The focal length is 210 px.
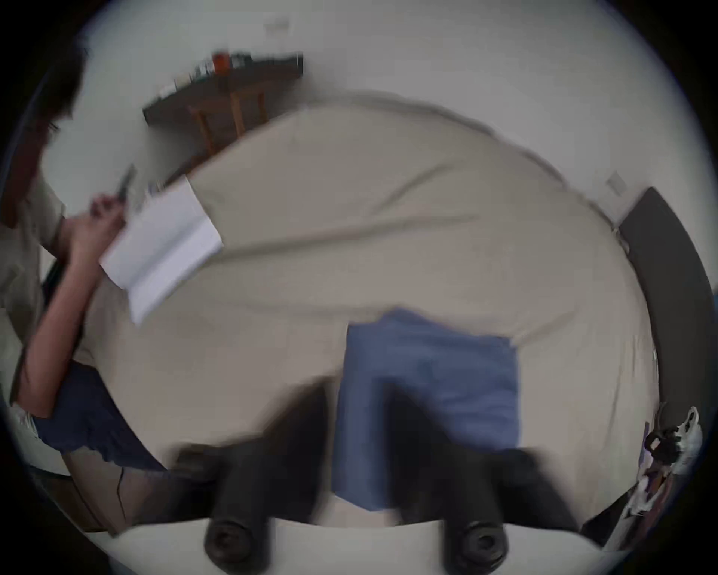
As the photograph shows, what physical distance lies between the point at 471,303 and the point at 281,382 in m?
0.26

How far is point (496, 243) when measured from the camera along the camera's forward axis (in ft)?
1.11

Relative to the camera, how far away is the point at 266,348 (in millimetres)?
224

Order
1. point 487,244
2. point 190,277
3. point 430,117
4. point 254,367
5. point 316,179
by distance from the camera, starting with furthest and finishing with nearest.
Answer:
point 430,117 > point 316,179 > point 487,244 > point 190,277 > point 254,367

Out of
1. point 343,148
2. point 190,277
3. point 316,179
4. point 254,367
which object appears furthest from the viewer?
point 343,148

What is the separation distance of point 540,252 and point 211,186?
747 mm

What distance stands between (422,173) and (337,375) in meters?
0.44

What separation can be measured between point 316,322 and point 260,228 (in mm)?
185

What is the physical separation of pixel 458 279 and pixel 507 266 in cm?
12.0

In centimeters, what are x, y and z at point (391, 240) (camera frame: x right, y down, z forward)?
(4.8, -7.2, 31.4)

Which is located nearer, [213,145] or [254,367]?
[254,367]

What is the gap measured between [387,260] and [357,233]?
6.4cm

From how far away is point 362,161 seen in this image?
16.92 inches

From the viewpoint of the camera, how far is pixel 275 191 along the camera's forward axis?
35.9cm

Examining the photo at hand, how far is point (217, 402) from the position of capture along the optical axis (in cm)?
18.6

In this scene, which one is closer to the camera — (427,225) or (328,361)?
(328,361)

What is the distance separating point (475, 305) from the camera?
27.3 centimetres

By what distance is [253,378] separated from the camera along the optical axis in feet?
0.68

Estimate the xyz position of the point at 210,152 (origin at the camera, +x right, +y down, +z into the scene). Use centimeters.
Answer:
(-86.0, -78.2, 86.5)

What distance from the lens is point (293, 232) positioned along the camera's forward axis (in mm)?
309

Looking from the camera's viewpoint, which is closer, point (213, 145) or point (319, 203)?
point (319, 203)

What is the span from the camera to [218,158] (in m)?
0.44

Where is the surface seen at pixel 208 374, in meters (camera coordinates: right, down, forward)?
(-0.180, 0.103, 0.199)
